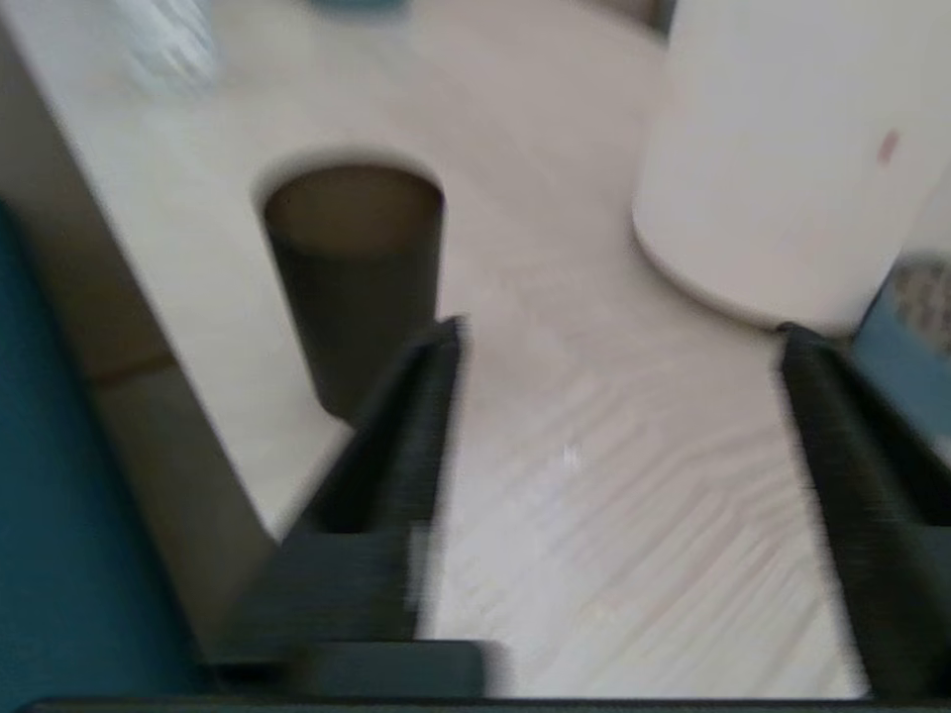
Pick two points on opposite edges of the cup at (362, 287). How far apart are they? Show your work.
True span ≈ 6.5 cm
Endpoints: (291, 309), (438, 265)
Span in the image = √((438 − 291)² + (309 − 265)²) = 153 px
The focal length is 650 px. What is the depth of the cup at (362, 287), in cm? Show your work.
Depth = focal length × true span ÷ span in the image = 650 × 6.5 ÷ 153 = 27.6 cm
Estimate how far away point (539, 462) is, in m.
0.33
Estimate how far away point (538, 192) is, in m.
0.53
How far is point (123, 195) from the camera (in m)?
0.46
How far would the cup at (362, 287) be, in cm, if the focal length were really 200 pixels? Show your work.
Depth = focal length × true span ÷ span in the image = 200 × 6.5 ÷ 153 = 8.5 cm
